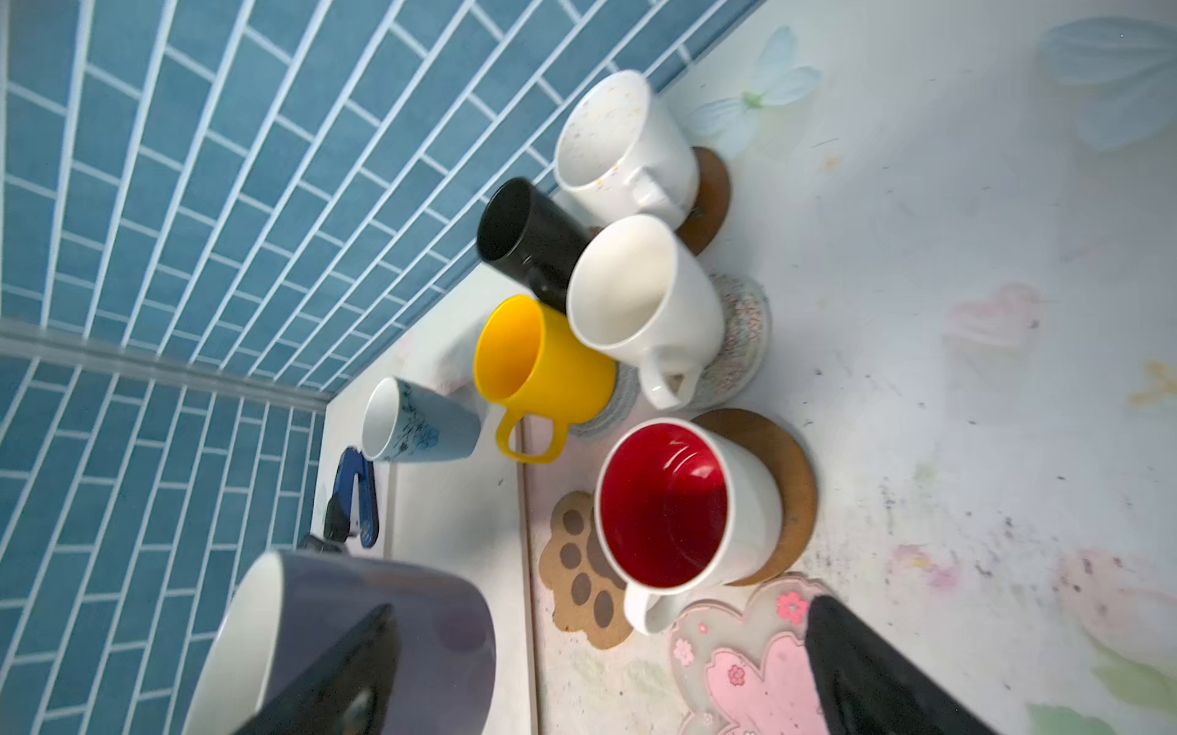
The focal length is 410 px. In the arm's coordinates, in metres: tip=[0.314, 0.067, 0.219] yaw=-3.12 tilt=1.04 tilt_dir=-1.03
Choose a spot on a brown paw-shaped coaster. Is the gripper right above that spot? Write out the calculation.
Brown paw-shaped coaster: pixel (583, 573)
Going straight down, the gripper lands at: (826, 583)
Offset right in the picture ≈ -0.181 m
Offset up in the picture ≈ 0.003 m
Picture right, in the arm's axes = (cos(yaw), sin(yaw)) = (cos(-3.12), sin(-3.12)) = (-1.000, -0.022)
Picture up, in the arm's axes = (-sin(yaw), cos(yaw)) = (0.022, -1.000)
Move = offset right · picture right + offset up · picture up = -0.181 · (-1.000, -0.022) + 0.003 · (0.022, -1.000) = (0.181, 0.001) m
Goal = tip + move = (0.314, 0.067) + (0.181, 0.001) = (0.495, 0.068) m
Distance to move = √(0.181² + 0.001²) = 0.181 m
Lined up (within 0.02 m)? 0.181 ≥ 0.02, so no
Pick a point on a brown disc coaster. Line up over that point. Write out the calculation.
Brown disc coaster: pixel (790, 482)
Going straight down, the gripper lands at: (826, 583)
Offset right in the picture ≈ -0.007 m
Offset up in the picture ≈ 0.053 m
Picture right, in the arm's axes = (cos(yaw), sin(yaw)) = (cos(-3.12), sin(-3.12)) = (-1.000, -0.022)
Picture up, in the arm's axes = (-sin(yaw), cos(yaw)) = (0.022, -1.000)
Move = offset right · picture right + offset up · picture up = -0.007 · (-1.000, -0.022) + 0.053 · (0.022, -1.000) = (0.008, -0.053) m
Goal = tip + move = (0.314, 0.067) + (0.008, -0.053) = (0.322, 0.014) m
Distance to move = √(0.008² + (-0.053)²) = 0.054 m
Lined up before moving (within 0.02 m)? 0.054 ≥ 0.02, so no
